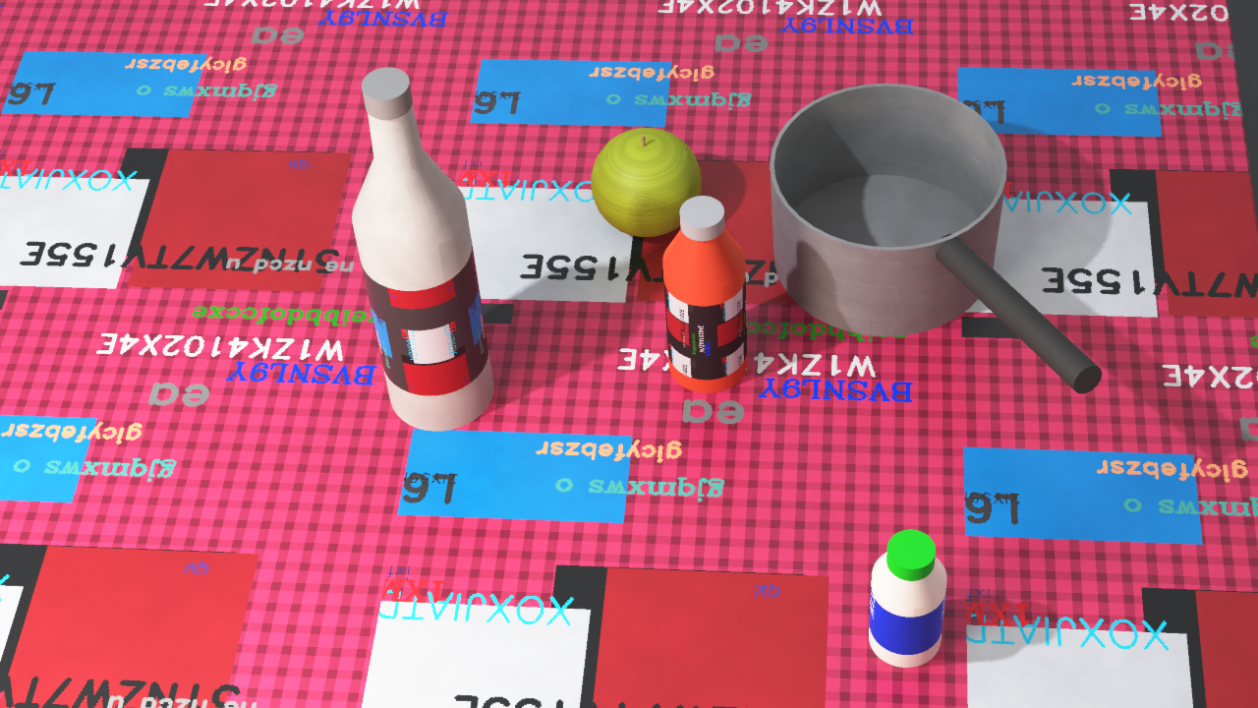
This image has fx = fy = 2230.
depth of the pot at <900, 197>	171 centimeters.
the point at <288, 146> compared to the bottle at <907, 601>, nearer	The bottle at <907, 601>.
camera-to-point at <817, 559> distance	150 centimeters.
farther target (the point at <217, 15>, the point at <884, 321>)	The point at <217, 15>.
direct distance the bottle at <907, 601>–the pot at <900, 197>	42 centimeters.
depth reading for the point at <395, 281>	147 centimeters.
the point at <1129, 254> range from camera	167 centimeters.
